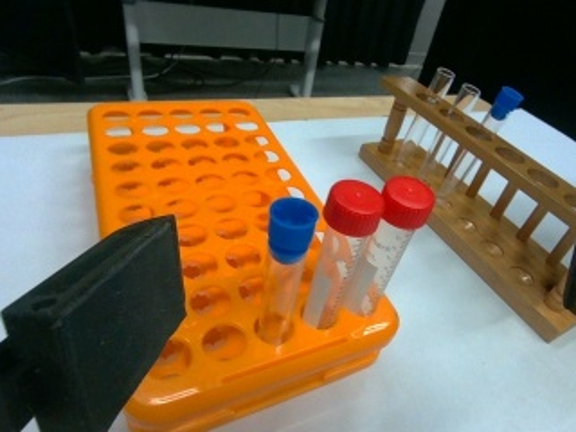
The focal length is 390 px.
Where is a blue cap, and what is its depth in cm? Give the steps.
Position in the image: (292, 211)
Edges: (293, 198), (293, 261)
Size in pixels = 261 - 198 = 63 px
Real size ≈ 2.2 cm
Distance = focal length × real size / size in pixels = 390 × 2.2 / 63 = 13.6 cm
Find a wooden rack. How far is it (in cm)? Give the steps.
Position in the image: (517, 265)
Edges: (450, 243), (515, 148)
Size in pixels = √((515 - 450)² + (243 - 148)²) = 115 px
Real size ≈ 8.8 cm
Distance = focal length × real size / size in pixels = 390 × 8.8 / 115 = 29.8 cm
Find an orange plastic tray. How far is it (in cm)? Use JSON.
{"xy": [191, 161], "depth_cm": 25.9}
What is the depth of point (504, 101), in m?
0.28
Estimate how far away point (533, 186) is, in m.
0.25
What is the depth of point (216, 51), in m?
2.10
